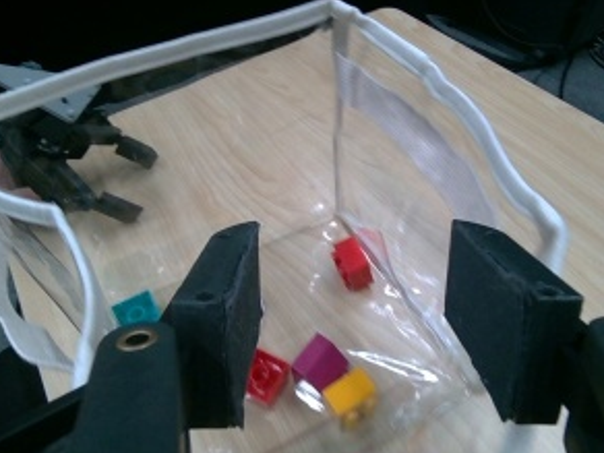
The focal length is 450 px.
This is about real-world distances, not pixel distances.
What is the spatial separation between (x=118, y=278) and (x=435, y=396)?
281mm

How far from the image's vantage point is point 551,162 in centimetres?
45.6

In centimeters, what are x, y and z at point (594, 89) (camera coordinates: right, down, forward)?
(103.5, -48.3, 154.2)

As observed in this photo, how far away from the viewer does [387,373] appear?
1.092ft

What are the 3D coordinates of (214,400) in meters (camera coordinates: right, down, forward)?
(-0.014, 0.029, 0.075)

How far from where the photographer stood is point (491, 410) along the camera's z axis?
1.019 ft

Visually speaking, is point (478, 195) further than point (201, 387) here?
Yes

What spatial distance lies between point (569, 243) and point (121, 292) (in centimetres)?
39.7

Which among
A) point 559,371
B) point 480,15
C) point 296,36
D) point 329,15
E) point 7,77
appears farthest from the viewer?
point 480,15

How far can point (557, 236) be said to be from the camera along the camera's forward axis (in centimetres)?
15.2

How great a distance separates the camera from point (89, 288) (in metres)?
0.15

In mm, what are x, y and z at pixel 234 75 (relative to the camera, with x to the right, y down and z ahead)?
(-46, -103, 308)

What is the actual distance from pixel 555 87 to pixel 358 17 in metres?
1.62

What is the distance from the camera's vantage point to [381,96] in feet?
0.92

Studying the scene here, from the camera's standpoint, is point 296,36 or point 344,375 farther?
point 344,375

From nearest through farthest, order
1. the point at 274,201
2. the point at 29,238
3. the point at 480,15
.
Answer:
the point at 29,238 → the point at 274,201 → the point at 480,15

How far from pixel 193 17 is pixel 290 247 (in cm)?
118.4

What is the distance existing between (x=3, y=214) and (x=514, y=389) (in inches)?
8.08

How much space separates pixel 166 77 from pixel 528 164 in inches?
14.46

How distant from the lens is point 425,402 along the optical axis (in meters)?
0.32

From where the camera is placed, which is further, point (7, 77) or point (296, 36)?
point (7, 77)

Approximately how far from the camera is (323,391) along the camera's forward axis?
0.972ft

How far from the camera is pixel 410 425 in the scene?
0.31 m
